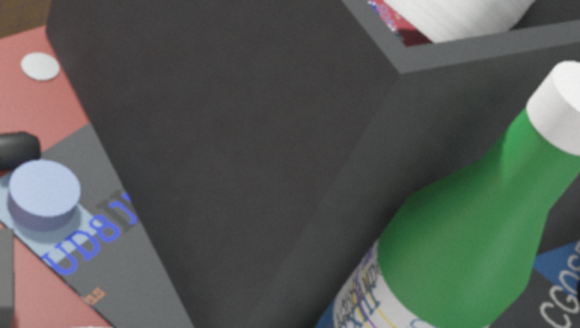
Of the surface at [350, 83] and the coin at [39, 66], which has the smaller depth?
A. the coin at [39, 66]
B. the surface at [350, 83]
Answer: B
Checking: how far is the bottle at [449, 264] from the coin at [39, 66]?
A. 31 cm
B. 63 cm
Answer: A
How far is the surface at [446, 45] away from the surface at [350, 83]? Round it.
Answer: 4 cm
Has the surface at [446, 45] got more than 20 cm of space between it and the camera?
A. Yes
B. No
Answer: A
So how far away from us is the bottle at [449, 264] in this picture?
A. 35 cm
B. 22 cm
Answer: A
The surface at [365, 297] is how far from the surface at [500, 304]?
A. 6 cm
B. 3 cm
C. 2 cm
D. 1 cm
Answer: A
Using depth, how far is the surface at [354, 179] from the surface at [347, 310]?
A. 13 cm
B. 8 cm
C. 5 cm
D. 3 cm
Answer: B
